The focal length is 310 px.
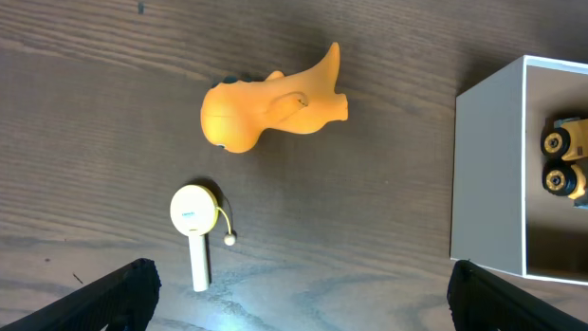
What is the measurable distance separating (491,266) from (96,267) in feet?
1.209

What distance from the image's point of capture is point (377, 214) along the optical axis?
33.1cm

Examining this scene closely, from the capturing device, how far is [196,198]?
0.299 m

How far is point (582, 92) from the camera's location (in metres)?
0.299

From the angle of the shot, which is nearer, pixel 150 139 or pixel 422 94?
pixel 150 139

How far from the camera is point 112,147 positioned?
32.3 cm

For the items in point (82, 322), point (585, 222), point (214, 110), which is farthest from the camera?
point (585, 222)

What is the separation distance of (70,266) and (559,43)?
614mm

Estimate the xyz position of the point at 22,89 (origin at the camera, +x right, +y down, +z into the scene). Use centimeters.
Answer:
(-28.5, -8.0, 32.6)

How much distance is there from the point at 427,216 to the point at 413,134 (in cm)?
9.3

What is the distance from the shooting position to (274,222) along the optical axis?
0.322m

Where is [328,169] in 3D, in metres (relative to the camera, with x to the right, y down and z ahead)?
(0.038, 0.004, 0.335)

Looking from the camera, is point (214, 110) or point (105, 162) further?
point (105, 162)

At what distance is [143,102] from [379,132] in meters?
0.260

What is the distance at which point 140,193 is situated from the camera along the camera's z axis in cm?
31.8

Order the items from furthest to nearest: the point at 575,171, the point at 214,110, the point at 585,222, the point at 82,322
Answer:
the point at 585,222 > the point at 575,171 > the point at 214,110 > the point at 82,322

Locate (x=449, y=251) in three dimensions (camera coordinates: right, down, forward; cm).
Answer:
(16.9, 9.4, 33.0)

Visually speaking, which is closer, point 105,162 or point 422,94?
point 105,162

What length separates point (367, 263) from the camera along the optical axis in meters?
0.322

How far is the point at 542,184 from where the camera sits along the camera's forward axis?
347 mm

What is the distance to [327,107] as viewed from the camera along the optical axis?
286 mm

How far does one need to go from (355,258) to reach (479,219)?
0.126 m

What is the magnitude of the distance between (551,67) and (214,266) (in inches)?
14.23
